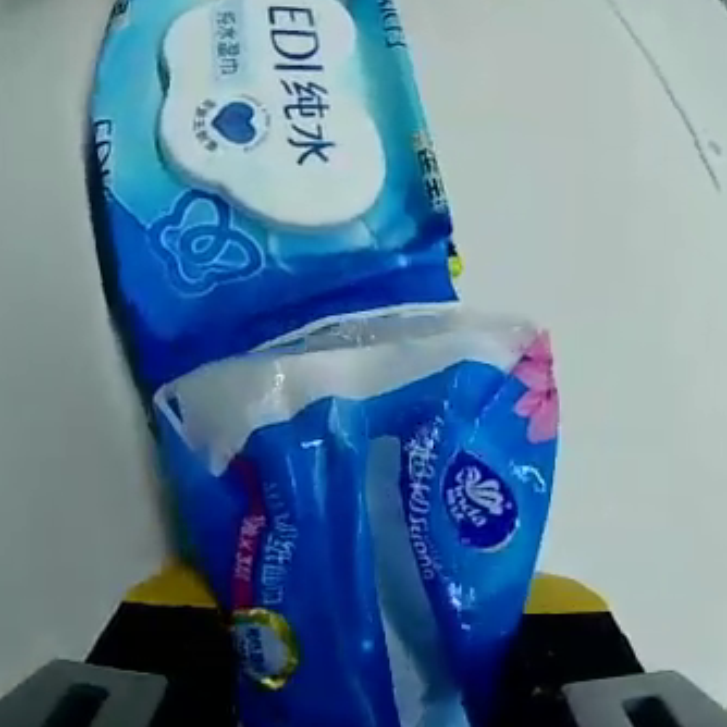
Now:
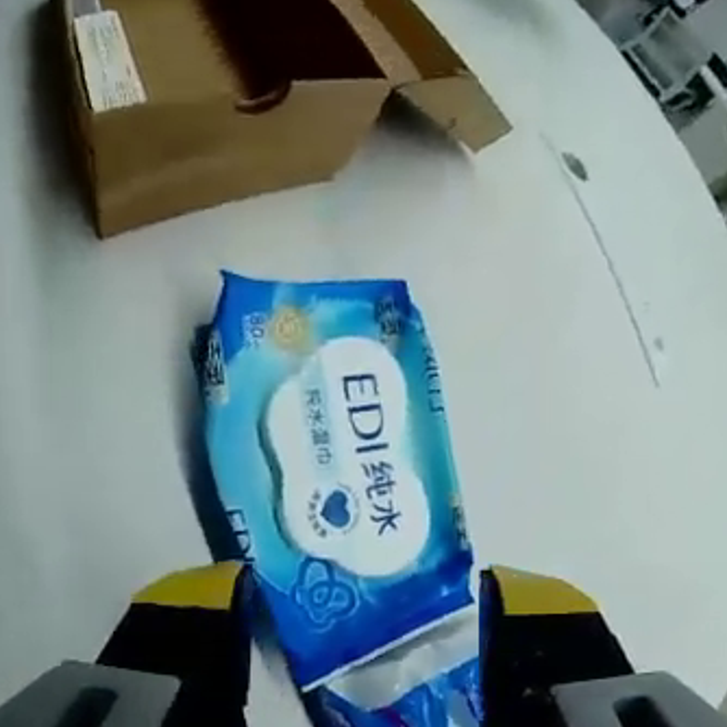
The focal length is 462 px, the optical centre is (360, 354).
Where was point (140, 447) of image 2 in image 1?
[45, 119]
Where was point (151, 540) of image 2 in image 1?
[29, 210]
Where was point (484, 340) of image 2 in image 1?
[482, 57]
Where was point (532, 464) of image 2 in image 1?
[556, 194]
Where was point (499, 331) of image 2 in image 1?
[503, 55]
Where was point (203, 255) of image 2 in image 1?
out of view
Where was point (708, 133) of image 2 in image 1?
out of view
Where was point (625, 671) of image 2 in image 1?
on the gripper
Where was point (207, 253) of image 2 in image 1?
out of view
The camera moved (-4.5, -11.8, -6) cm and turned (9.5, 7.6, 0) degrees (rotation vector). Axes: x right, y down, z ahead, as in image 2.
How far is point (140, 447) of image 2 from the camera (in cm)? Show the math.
In image 1: (45, 119)
Lens distortion: too large to triangulate
Depth ≈ 19.6 cm
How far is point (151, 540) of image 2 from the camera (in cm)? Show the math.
In image 1: (29, 210)
Lens distortion: too large to triangulate
Depth ≈ 18.4 cm
